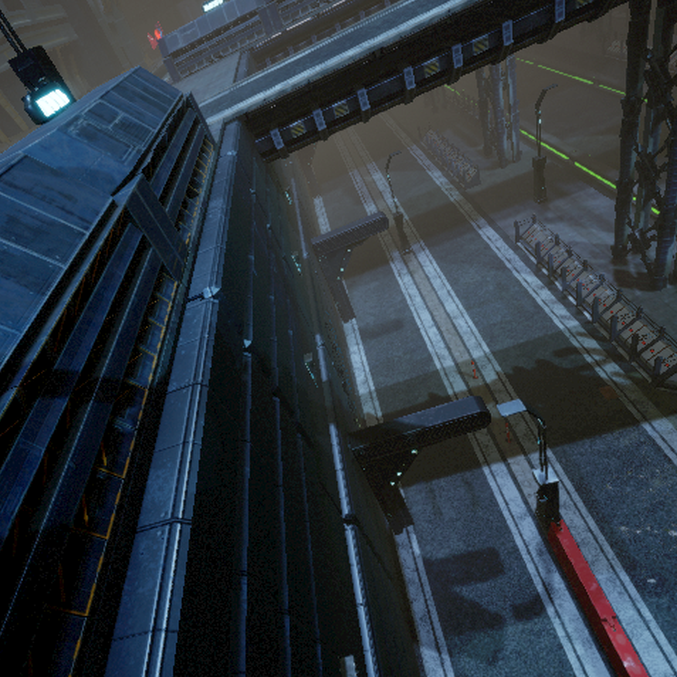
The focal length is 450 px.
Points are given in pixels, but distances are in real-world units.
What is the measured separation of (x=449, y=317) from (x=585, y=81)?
1144 inches

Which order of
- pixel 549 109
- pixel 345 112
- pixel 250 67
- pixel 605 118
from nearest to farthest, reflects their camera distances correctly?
pixel 345 112, pixel 250 67, pixel 605 118, pixel 549 109

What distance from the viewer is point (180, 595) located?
2.79 meters

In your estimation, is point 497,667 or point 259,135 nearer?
point 497,667

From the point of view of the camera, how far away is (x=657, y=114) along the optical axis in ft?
58.6

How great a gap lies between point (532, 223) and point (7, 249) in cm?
2459

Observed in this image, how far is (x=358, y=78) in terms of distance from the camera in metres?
13.1

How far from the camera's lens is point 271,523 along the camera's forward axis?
4.75 meters

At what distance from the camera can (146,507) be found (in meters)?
3.33

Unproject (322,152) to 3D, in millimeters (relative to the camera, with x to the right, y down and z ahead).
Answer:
(-1827, -18255, 46477)

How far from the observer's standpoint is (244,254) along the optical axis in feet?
25.7

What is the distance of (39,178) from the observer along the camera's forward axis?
14.4 feet

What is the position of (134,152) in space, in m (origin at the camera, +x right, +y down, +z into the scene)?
(-2.80, -2.51, 6.11)

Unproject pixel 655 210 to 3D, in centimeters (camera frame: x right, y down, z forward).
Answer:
(1542, -617, 2464)

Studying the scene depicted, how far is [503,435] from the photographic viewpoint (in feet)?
54.4

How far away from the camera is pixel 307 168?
37199 mm

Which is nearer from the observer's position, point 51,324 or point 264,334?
point 51,324

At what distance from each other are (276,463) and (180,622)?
3103 mm

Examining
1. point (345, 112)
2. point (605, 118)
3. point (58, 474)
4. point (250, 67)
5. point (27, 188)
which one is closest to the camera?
point (58, 474)

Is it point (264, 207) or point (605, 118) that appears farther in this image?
point (605, 118)

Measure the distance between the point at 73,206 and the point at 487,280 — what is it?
21430 millimetres

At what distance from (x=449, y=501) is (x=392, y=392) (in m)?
5.62

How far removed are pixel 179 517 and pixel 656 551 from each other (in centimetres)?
1412
